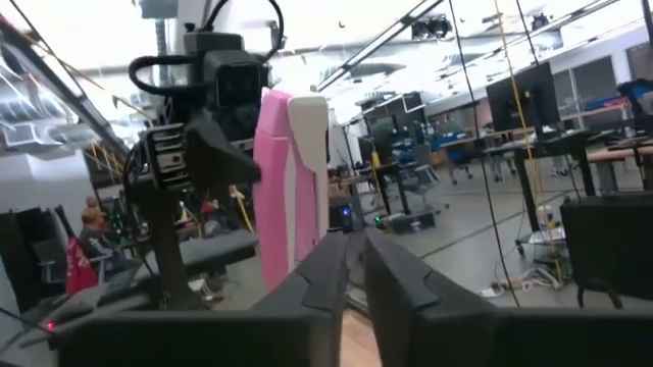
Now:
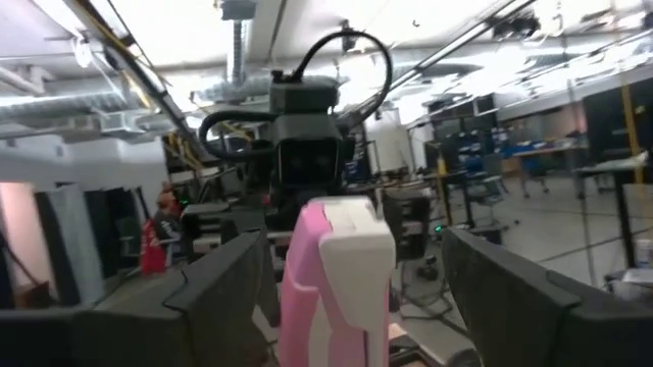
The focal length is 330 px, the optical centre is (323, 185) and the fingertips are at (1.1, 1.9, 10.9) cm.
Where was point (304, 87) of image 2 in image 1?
[214, 33]
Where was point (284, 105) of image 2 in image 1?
[196, 49]
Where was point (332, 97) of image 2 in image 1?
[234, 41]
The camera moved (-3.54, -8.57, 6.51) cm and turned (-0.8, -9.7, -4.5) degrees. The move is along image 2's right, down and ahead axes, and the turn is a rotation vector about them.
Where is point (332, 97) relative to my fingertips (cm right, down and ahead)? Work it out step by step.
Same point in image 1: (234, 41)
Lens distortion: small
Corrected for the turn = (234, 41) rotated by (0.8, 9.7, 4.5) degrees = (303, 35)
Shift in y = 35 − 97 = -62 px
Pixels from centre = 35 − 185 = -150 px
Depth = (focal length × move down − pixels from centre × move ahead) ÷ shift = (330 × (-8.57) − (-150) × 6.51) ÷ (-62) = (-2828.1 − (-976.5)) ÷ (-62) = -1851.6 ÷ (-62) = 29.9 cm
Right of the camera = (x − centre x) × depth ÷ focal length = (332 − 323) × 29.9 ÷ 330 = 0.8 cm
Down from the camera = (y − centre y) × depth ÷ focal length = (97 − 185) × 29.9 ÷ 330 = -8.0 cm
Offset = (right, down, depth) − fingertips = (0.8, -8.0, 29.9) − (1.1, 1.9, 10.9) = (-0.3, -9.9, 19.0) cm
Is that point where the fingertips would close? no
